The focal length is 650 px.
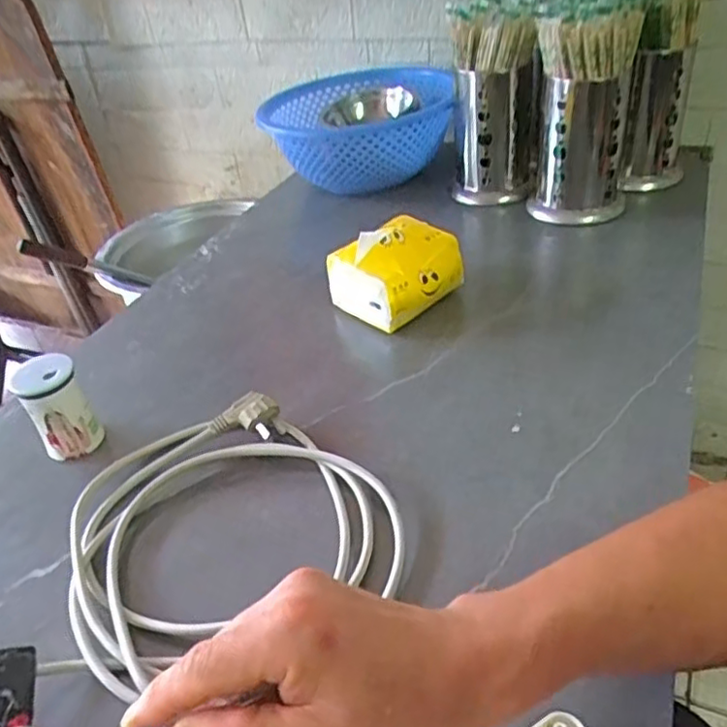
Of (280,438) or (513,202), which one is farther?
(513,202)

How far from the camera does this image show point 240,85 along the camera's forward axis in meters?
1.108

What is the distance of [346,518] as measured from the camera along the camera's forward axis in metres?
0.462

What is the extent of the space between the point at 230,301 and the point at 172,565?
0.345 metres

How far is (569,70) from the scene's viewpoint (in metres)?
0.665

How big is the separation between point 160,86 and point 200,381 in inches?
30.89

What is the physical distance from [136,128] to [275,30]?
0.397 metres

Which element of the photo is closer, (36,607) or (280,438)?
(36,607)

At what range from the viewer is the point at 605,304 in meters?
0.657

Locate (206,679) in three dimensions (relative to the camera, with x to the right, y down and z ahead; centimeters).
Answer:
(-6.0, 12.2, 24.8)

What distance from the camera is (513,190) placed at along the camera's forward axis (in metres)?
0.828

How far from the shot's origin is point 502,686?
0.262 m

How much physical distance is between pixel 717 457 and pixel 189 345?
100.6 cm

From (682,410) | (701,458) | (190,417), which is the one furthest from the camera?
(701,458)

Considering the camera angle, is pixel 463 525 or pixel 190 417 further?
pixel 190 417

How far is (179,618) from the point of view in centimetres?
40.8

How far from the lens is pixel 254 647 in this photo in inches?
9.65

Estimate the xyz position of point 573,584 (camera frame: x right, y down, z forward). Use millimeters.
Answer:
(97, 102, 299)

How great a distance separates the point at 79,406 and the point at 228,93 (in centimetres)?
77.5

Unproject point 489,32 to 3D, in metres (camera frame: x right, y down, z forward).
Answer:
(0.141, -0.371, 0.724)

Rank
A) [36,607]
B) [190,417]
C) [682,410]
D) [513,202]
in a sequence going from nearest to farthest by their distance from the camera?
[36,607] < [682,410] < [190,417] < [513,202]

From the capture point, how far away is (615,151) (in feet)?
2.489

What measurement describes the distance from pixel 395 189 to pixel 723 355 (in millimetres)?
633
